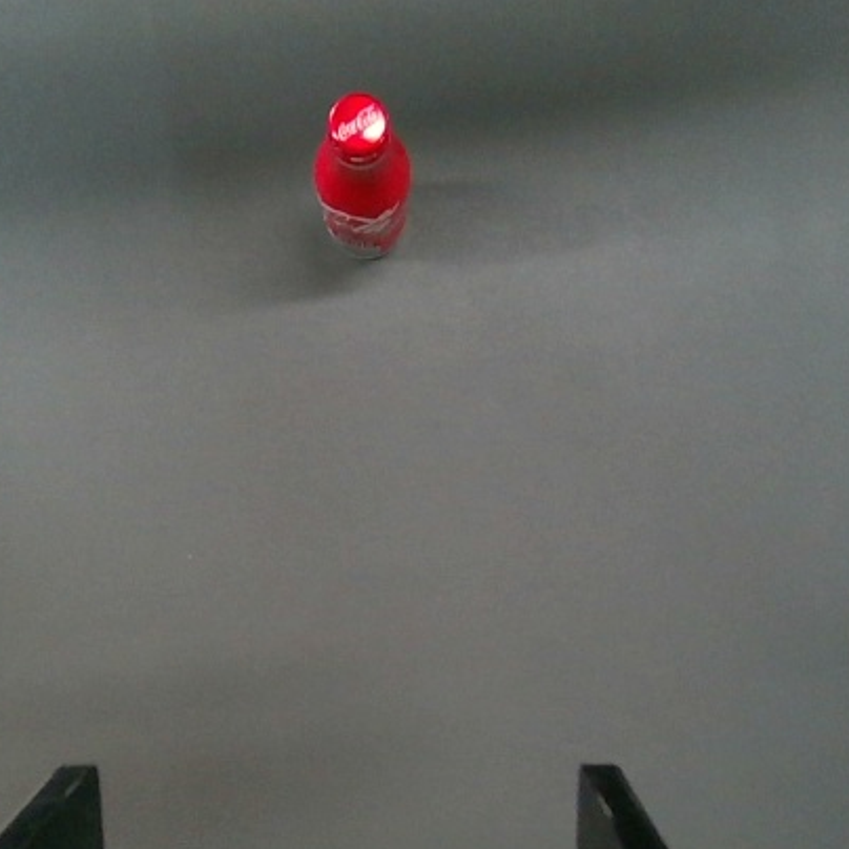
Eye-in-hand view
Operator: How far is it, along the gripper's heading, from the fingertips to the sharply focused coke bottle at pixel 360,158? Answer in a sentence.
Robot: The forward distance from the fingertips along the approach axis to the sharply focused coke bottle at pixel 360,158 is 0.238 meters.
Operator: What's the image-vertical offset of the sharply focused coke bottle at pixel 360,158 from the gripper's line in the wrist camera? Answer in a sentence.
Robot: In the gripper's frame, the sharply focused coke bottle at pixel 360,158 sits relative to its pointing line, up or down, at 0.181 meters up.
